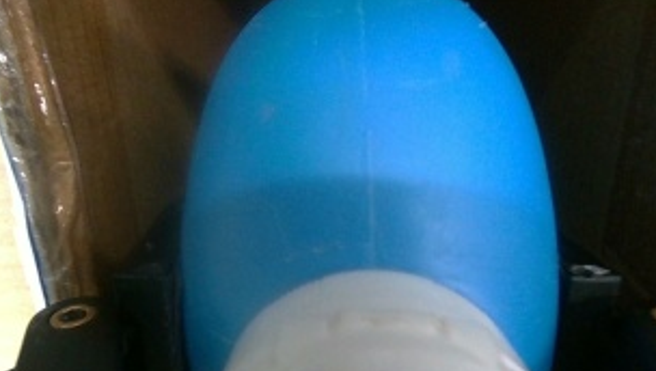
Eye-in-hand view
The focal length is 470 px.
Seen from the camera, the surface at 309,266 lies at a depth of 0.072 m.
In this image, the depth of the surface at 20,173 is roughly 0.061 m.
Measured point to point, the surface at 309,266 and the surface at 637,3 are 0.072 m apart.
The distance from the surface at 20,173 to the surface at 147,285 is 0.026 m.
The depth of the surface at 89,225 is 0.062 m.
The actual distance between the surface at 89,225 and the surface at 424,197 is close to 0.048 m.
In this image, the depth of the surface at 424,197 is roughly 0.072 m.
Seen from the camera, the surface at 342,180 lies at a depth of 0.072 m.
